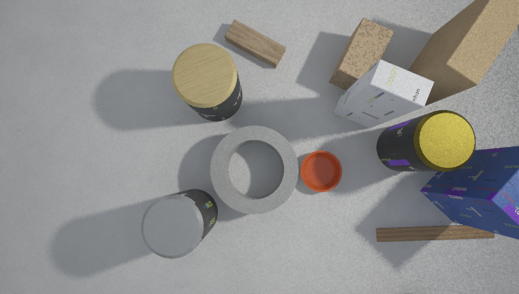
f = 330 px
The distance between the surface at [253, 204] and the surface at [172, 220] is 11 centimeters.
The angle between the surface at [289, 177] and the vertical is 90 deg.
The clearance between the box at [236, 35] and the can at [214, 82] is 4 centimeters.
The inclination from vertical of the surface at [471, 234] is 90 deg.
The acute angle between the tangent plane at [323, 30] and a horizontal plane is 0 deg.
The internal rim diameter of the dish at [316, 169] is 5 centimeters.
